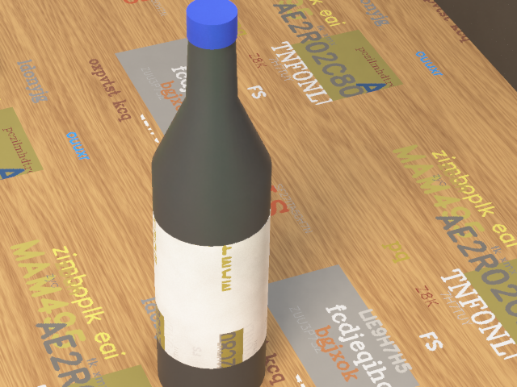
Question: How much is the distance from point (82,88) to the bottle located at (211,220)? [cm] A rough figure will do.
Answer: ~43 centimetres

Question: How far is point (190,291) to point (334,17)? [cm] A rough figure will do.
Answer: ~51 centimetres

Question: Quick one: depth of point (190,291)? [cm] A rough figure will do.
Answer: ~103 centimetres

Question: As seen in the photo, which lies farther from the camera: point (147,321) or point (267,172)?
Answer: point (147,321)

Question: Let me know whether point (205,381) is farther from the camera than 50 centimetres.
Answer: yes

